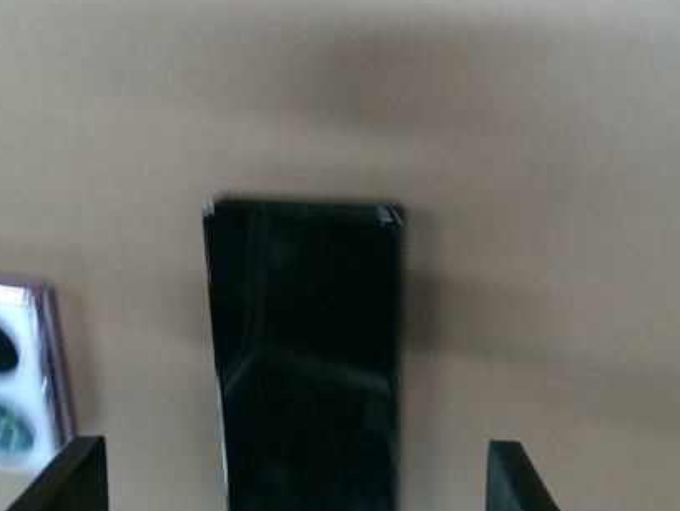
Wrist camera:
The approach-axis offset between the TCP and the slab seen at x=305, y=378 is 66 mm.
